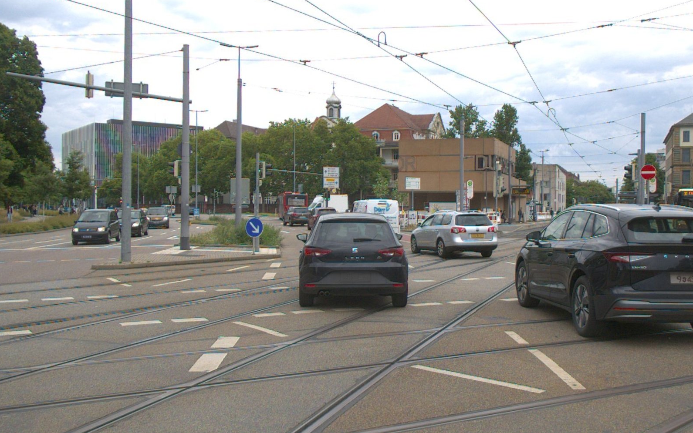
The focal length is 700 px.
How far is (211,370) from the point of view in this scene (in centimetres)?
675

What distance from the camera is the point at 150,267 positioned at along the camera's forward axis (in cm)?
1816

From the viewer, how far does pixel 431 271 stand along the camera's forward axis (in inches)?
674

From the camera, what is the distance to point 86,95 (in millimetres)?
26056

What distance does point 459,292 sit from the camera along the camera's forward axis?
1289 cm

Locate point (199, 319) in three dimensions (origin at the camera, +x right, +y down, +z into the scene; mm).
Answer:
(-2013, 1345, 9786)

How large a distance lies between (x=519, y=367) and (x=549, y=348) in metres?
1.08

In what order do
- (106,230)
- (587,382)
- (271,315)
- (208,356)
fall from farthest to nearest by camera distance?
(106,230) > (271,315) > (208,356) > (587,382)

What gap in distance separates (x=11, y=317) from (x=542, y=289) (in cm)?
762

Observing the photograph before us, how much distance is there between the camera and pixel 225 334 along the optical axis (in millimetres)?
8673

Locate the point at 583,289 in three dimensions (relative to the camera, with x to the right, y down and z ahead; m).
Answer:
(3.03, 0.88, 8.86)

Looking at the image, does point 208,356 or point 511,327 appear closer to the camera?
point 208,356

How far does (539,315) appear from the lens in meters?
10.2

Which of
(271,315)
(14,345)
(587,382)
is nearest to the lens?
(587,382)

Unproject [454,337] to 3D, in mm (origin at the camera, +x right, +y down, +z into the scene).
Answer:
(1305, 1393, 8431)

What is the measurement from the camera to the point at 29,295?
12.6 meters

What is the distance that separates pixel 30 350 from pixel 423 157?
5907 centimetres

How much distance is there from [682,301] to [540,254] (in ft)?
10.5

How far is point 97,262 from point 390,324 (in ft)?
44.9

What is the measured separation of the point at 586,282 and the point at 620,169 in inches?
826

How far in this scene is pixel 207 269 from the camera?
17.8 m

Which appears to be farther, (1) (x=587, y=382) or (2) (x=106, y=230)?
(2) (x=106, y=230)

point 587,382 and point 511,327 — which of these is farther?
point 511,327
